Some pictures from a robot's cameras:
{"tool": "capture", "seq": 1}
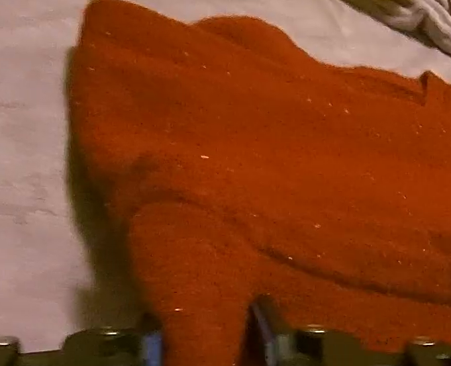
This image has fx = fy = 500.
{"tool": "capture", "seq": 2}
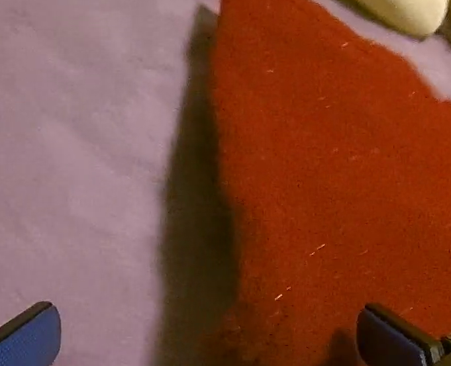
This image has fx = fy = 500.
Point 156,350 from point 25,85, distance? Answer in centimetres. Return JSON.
{"answer_cm": 12.9}
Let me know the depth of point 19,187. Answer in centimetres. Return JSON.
{"answer_cm": 17.8}
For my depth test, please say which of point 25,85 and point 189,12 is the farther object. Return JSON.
{"answer": "point 189,12"}
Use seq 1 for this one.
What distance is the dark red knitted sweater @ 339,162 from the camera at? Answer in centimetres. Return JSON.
{"answer_cm": 26.2}
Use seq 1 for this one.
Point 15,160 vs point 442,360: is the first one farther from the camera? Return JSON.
{"answer": true}
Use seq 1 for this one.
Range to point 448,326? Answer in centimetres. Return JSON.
{"answer_cm": 19.0}
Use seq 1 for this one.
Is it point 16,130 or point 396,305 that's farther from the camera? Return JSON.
{"answer": "point 16,130"}
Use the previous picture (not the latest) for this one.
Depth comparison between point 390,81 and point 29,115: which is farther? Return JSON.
{"answer": "point 390,81"}
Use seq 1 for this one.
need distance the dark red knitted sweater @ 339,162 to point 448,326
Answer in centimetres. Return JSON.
{"answer_cm": 10.7}
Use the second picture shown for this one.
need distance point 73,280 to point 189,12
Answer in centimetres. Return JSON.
{"answer_cm": 21.0}
